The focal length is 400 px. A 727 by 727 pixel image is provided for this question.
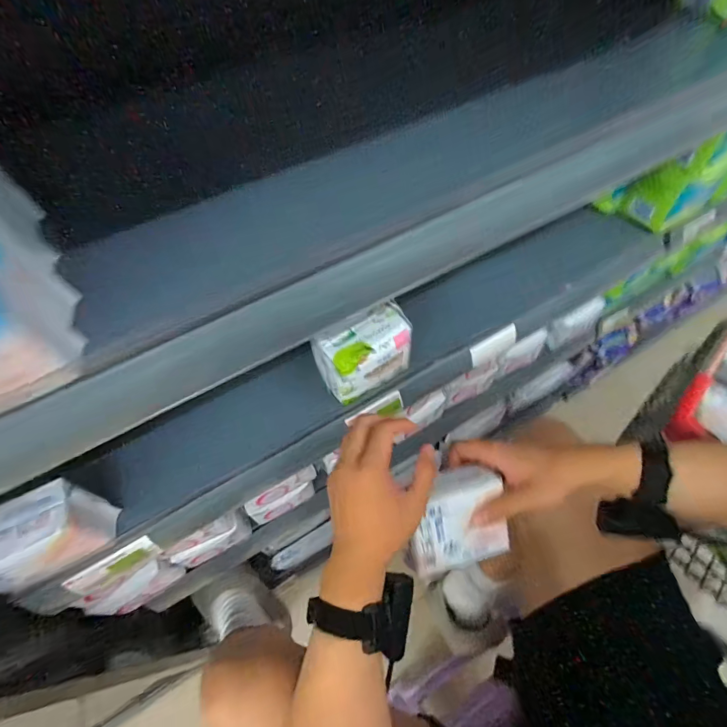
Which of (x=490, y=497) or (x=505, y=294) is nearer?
(x=490, y=497)

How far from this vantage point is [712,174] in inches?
22.55

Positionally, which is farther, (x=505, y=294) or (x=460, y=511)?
(x=505, y=294)

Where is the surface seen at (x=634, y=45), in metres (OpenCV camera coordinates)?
(0.361, -0.424, 0.530)

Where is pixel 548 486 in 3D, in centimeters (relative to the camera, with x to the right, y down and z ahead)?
(18.8, 12.5, 40.5)

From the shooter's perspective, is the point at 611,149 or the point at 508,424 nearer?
the point at 611,149

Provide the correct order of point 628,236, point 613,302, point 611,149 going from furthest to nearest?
point 613,302 > point 628,236 > point 611,149

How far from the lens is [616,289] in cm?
77.1

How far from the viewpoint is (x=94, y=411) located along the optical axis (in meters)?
0.345

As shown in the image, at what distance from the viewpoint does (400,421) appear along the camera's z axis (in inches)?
15.53

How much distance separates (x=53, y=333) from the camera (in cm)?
22.9

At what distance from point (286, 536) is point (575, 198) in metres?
0.802

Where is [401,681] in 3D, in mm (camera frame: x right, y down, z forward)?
(76, 642, 801)

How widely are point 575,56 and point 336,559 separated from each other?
0.734m

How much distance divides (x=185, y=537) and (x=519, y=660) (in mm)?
486

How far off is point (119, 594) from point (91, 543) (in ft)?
0.700

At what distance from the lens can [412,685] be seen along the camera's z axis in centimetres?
79.9

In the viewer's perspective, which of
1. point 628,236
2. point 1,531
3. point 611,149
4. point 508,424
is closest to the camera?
point 1,531

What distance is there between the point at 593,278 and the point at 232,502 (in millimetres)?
689

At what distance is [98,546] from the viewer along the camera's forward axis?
1.352 feet

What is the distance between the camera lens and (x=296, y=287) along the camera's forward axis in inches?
23.88

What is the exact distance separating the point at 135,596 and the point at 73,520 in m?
0.285

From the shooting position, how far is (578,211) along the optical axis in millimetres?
664
